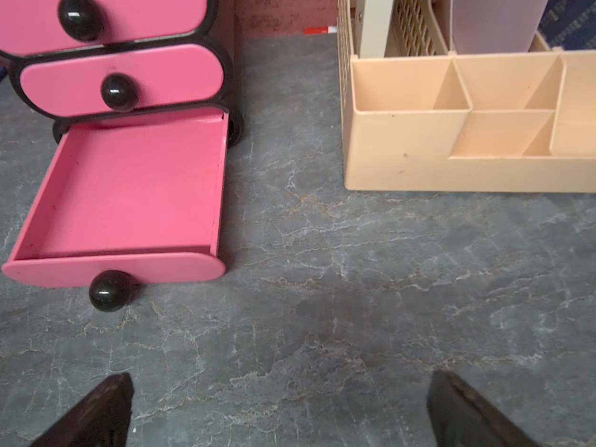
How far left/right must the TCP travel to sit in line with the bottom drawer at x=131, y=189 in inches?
5.9 inches to the left
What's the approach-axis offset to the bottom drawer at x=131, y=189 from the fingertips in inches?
9.4 inches
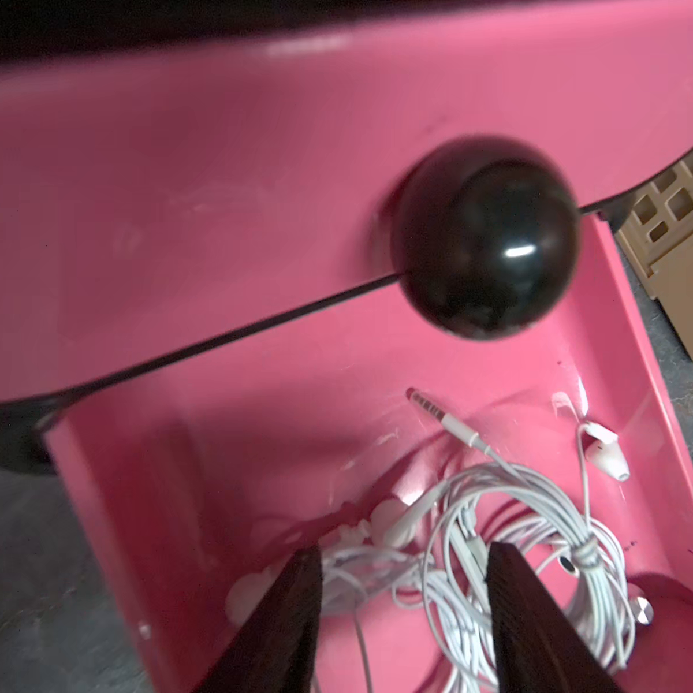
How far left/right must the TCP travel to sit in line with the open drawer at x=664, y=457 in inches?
3.9 inches to the right
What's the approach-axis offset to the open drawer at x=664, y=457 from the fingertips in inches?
2.0 inches
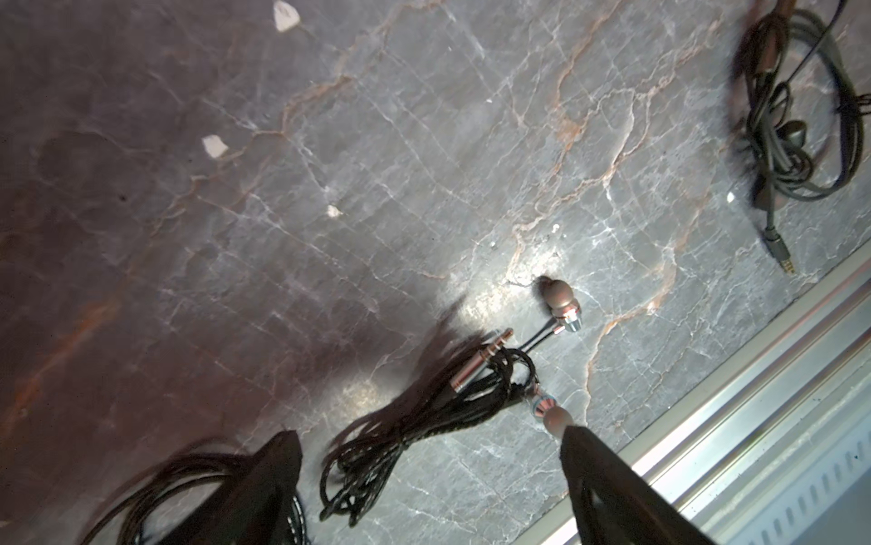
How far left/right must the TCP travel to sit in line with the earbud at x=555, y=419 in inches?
2.1 inches to the right
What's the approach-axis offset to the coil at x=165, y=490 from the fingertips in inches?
0.2 inches
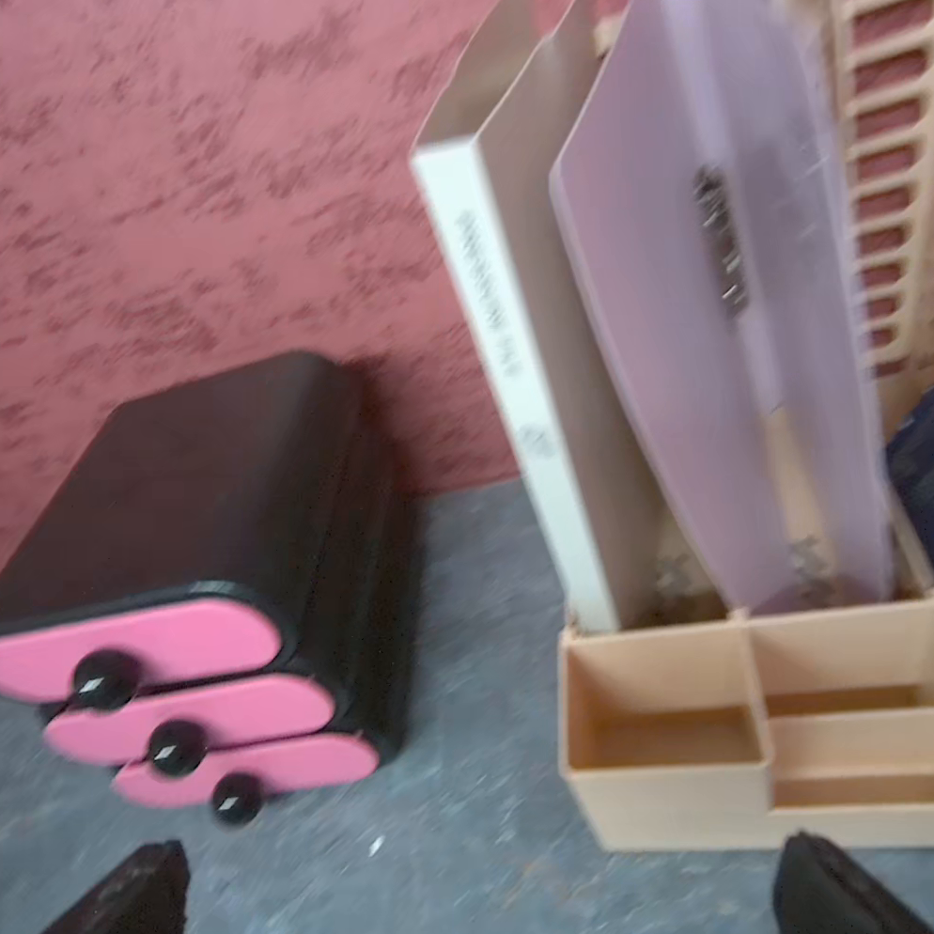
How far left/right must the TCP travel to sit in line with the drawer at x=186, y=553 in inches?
5.6 inches to the left
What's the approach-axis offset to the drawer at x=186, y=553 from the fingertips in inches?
8.2 inches
